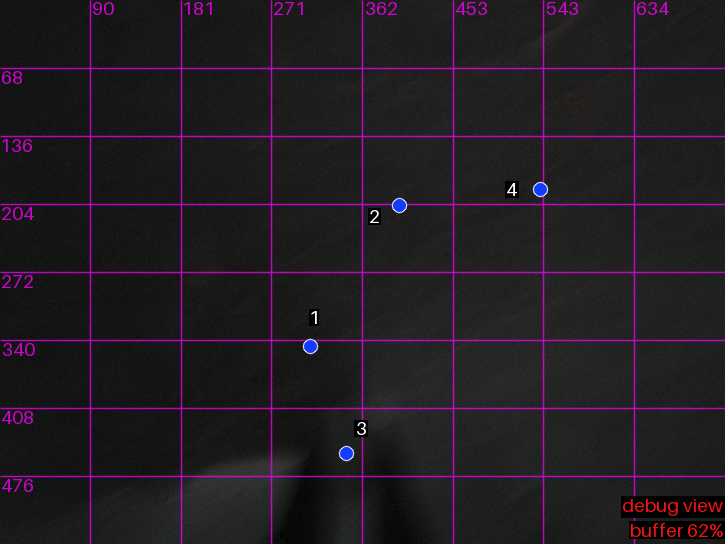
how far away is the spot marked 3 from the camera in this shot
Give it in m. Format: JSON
{"estimate_m": 0.074}
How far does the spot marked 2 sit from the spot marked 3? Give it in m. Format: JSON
{"estimate_m": 0.065}
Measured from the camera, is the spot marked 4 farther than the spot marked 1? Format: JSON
{"estimate": true}
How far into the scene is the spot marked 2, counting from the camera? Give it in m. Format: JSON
{"estimate_m": 0.095}
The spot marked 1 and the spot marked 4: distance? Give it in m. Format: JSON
{"estimate_m": 0.101}
